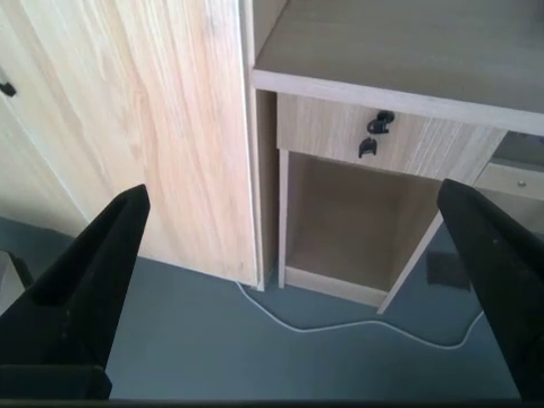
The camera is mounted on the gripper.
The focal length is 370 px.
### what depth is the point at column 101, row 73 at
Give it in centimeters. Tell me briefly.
The depth is 54.4 cm.

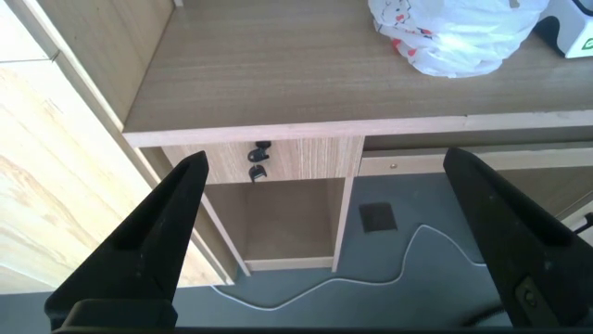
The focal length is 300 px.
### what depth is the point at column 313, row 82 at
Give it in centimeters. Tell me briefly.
The depth is 47.8 cm.

